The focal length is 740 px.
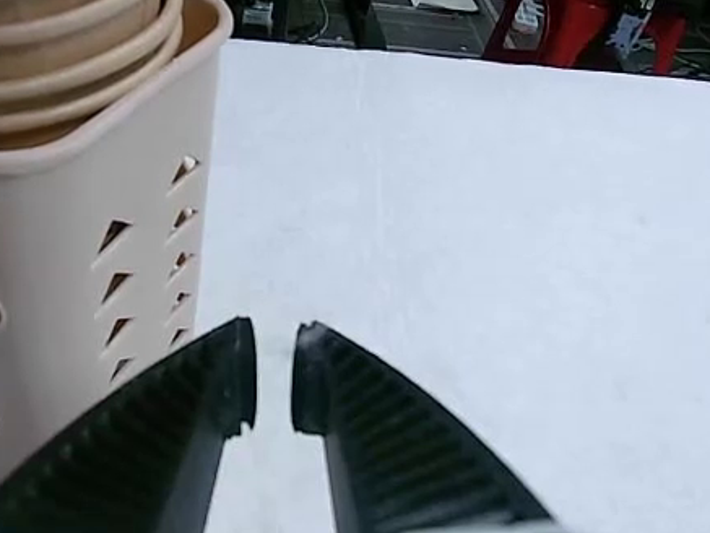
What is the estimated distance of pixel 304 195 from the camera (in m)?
0.356

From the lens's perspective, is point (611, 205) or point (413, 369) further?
point (611, 205)

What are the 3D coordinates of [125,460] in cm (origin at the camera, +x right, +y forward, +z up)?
(-3.0, 9.6, -2.5)

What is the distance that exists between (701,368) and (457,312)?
10.2cm

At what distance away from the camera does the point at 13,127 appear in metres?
0.120

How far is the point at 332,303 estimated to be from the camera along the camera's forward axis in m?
0.315

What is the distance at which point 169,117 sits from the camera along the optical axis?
15.3 cm

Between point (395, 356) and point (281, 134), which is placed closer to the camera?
point (395, 356)

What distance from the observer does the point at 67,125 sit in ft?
0.419

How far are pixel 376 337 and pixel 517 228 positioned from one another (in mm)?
103

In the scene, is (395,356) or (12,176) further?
(395,356)

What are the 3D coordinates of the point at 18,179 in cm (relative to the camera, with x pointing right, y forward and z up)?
(-5.9, 12.4, 1.5)

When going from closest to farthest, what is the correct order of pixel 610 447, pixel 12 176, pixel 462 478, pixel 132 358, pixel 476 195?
pixel 462 478 → pixel 12 176 → pixel 132 358 → pixel 610 447 → pixel 476 195

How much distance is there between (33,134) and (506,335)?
235 millimetres

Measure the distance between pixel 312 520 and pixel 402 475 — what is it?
0.169 m

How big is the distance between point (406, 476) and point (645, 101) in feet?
1.371

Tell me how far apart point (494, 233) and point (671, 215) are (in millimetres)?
97

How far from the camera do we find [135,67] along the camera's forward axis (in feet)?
0.435

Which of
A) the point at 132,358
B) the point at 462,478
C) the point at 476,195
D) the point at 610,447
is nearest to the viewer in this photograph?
the point at 462,478

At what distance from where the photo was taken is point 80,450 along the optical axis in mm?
97

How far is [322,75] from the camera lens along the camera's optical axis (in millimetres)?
424

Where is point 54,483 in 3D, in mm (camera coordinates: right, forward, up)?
(-37, 90, -27)

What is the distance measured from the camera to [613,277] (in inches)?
13.96
